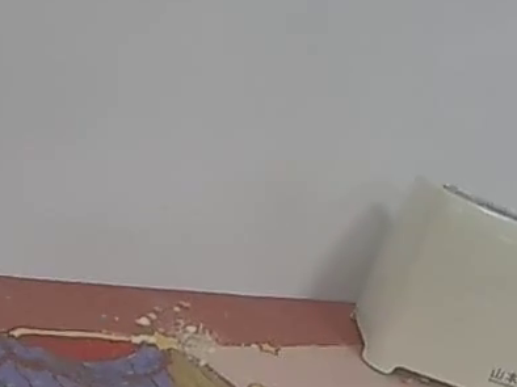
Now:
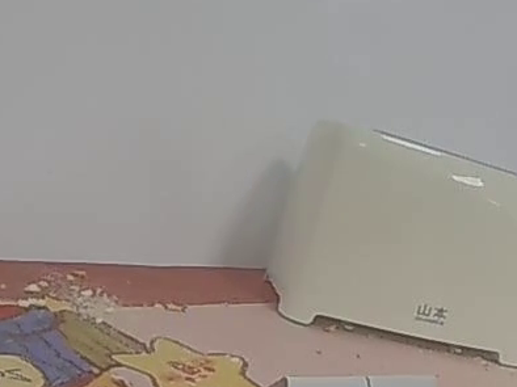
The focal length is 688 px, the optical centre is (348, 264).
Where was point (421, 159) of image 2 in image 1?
[514, 233]
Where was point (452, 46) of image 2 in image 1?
out of view
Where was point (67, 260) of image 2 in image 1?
[173, 287]
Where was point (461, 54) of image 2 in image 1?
out of view
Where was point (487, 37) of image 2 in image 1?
out of view
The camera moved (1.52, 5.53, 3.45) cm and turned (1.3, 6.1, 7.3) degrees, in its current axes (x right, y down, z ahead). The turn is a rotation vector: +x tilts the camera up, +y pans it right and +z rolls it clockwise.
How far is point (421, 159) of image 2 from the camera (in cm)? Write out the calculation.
In image 1: (514, 233)
Lens distortion: small
With the camera's turn undone = (514, 233) rotated by (-1.3, -6.1, -7.3) degrees = (434, 233)
Disparity in y = 233 - 159 = 74 px
Pixels from centre = 233 - 264 = -31 px
Depth = (focal length * move down - pixels from centre * move ahead) / disparity = (688 * 5.53 - (-31) * 3.45) / 74 = (3804.64 - (-106.95)) / 74 = 3911.59 / 74 = 52.9 cm
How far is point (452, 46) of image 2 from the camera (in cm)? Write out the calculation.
In image 1: out of view, so can't triangulate
Estimated depth ~ 80.1 cm
